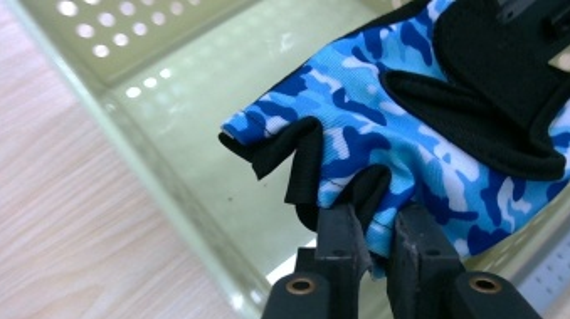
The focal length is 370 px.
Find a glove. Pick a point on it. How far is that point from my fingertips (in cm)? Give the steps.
Where the fingertips would meet: pixel (372, 225), depth ≈ 11.4 cm
Glove: pixel (424, 115), depth ≈ 9.6 cm
Forward = object depth - fingertip depth = 9.6 - 11.4 = -1.8 cm
Right of the fingertips ≈ 1.2 cm
Down from the fingertips ≈ -3.0 cm
Total distance = sqrt(forward^2 + right^2 + down^2) = sqrt((-1.8)^2 + 1.2^2 + (-3.0)^2) = 3.7 cm
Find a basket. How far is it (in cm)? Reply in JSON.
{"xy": [167, 62], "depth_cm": 26.3}
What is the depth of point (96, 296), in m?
0.20
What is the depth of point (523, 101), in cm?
9.7
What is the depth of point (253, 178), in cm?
22.5
